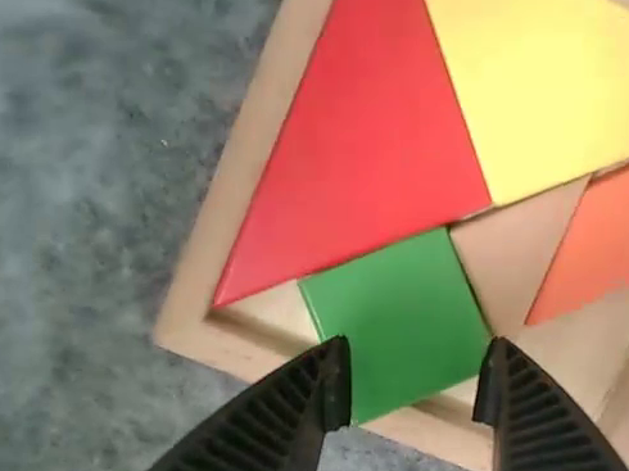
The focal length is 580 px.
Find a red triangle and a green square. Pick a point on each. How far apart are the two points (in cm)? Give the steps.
Red triangle: pixel (352, 149), depth ≈ 13.1 cm
Green square: pixel (397, 302), depth ≈ 13.7 cm
Difference across the image ≈ 3.6 cm
Depth difference = 13.7 - 13.1 = 0.6 cm
Straight-line distance = √(difference across the image² + depth difference²) = √(3.6² + 0.6²) = 3.6 cm
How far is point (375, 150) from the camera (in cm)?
13.1
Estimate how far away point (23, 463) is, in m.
0.157
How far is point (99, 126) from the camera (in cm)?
13.8
